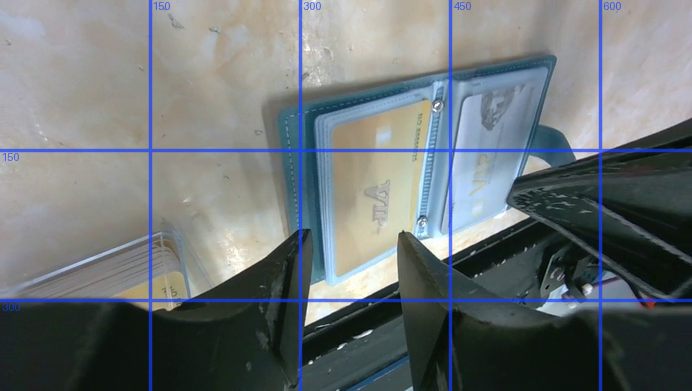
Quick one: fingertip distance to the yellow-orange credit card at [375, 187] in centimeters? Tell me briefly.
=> Close to 3.5 cm.
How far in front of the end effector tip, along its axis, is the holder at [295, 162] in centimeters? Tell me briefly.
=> Estimated 2.9 cm.
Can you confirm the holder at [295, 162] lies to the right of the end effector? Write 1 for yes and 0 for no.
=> 0
